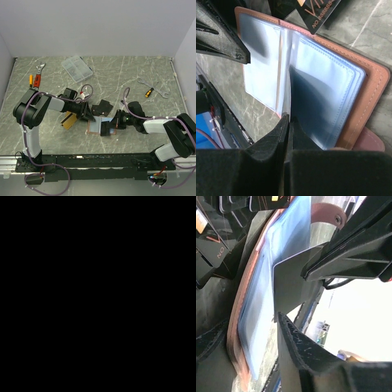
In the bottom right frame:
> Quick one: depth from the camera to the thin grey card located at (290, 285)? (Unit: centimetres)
21.6 cm
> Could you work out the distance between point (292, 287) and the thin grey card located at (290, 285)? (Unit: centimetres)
0.6 cm
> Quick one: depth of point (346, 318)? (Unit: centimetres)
188.4 cm
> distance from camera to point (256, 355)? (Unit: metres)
0.191 m
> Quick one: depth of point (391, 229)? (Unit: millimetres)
189 mm
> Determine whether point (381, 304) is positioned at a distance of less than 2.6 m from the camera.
Yes
